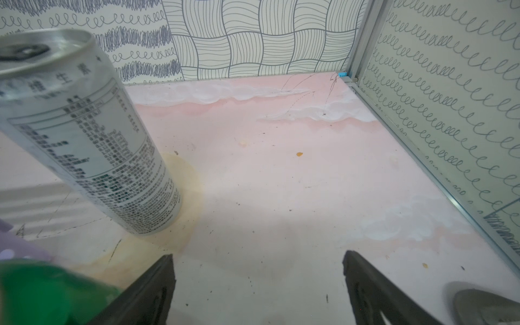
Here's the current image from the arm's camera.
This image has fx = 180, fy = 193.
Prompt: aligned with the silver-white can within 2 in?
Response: No.

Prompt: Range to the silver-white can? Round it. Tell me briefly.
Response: The silver-white can sits about 3 in away.

